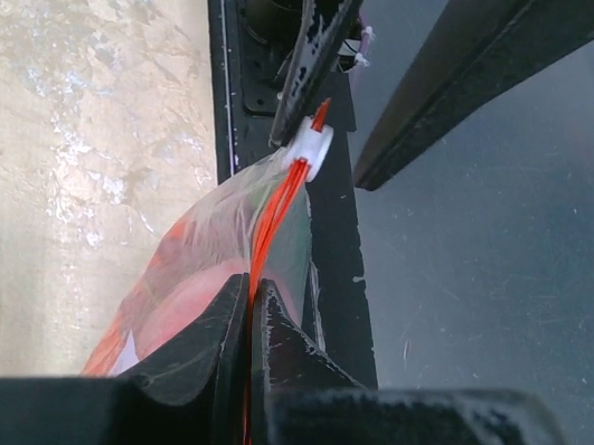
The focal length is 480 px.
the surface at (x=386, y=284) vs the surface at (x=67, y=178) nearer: The surface at (x=67, y=178)
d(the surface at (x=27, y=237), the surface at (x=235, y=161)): 18 cm
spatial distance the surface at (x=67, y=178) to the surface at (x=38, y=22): 15 cm
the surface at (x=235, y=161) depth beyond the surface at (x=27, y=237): 7 cm
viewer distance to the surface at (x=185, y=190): 42 cm
